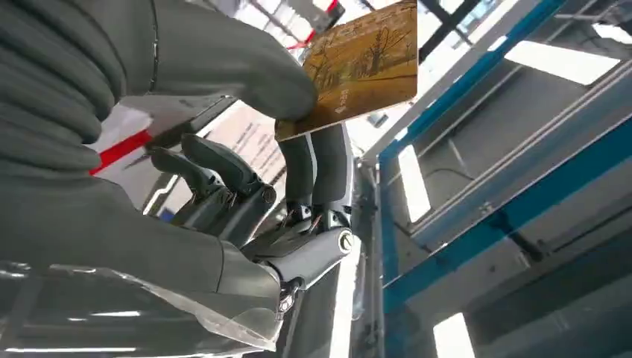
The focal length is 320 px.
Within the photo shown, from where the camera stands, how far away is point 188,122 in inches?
40.81

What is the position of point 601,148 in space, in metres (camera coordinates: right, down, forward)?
(1.475, -0.168, 1.657)

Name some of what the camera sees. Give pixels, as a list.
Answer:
- card [365,63]

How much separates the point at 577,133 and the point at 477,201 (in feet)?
2.321

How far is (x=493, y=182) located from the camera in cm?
217.2

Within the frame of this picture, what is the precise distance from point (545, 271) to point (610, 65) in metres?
1.357

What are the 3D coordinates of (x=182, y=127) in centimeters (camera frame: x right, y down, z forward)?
(-43.7, -17.5, 104.2)

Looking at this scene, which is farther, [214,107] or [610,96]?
[610,96]

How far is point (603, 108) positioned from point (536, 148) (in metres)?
0.377

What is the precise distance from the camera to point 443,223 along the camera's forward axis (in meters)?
2.416

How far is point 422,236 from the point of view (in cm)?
251.1

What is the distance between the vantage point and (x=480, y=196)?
2246 mm

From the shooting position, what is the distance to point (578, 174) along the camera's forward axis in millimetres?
1733

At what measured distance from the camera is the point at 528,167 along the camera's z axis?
207.8cm

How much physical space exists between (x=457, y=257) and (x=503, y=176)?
62.6 cm

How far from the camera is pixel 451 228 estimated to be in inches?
95.80
